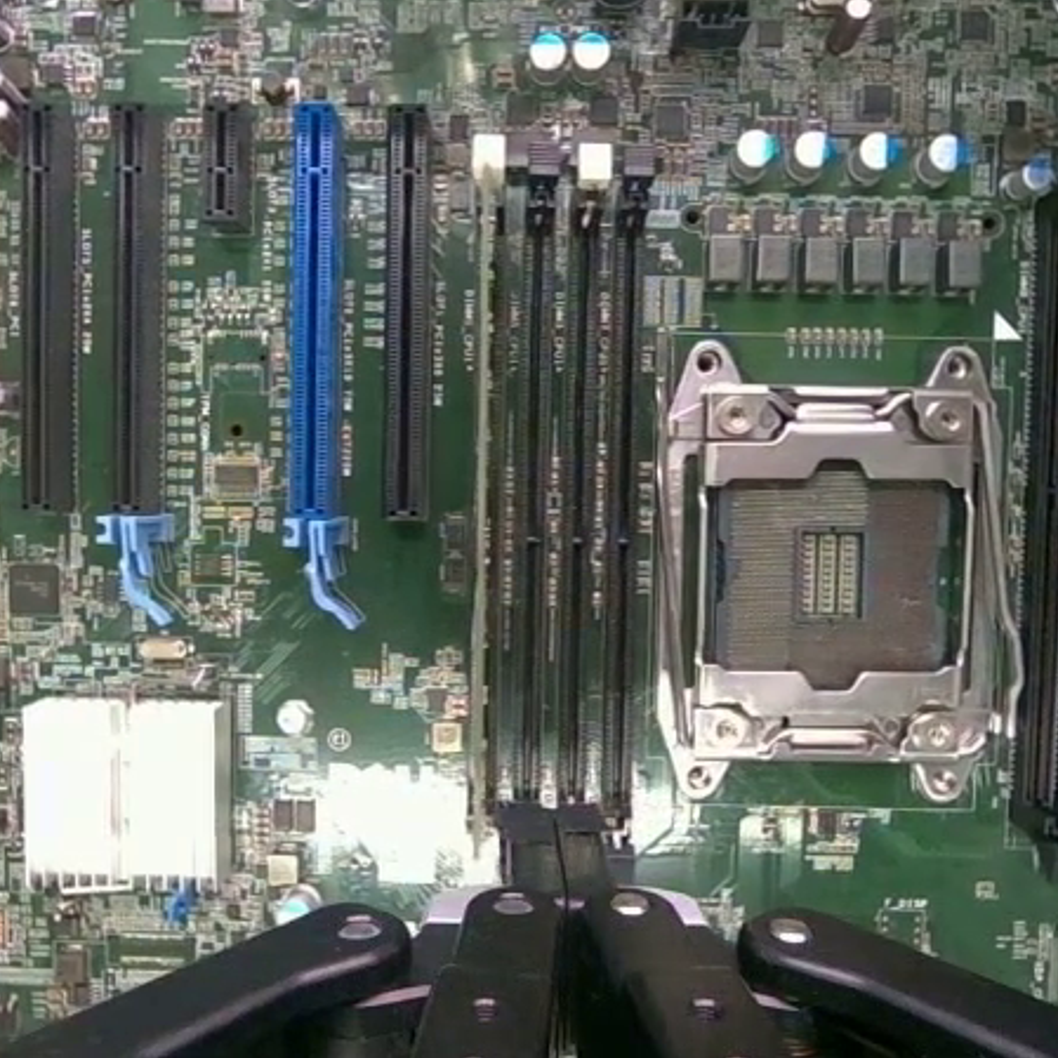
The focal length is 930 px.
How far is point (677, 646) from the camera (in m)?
0.207
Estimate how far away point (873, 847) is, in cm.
21.3
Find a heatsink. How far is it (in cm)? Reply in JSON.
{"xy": [126, 781], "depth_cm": 20.5}
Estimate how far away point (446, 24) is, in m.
0.208
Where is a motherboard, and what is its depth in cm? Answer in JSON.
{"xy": [425, 399], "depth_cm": 20.8}
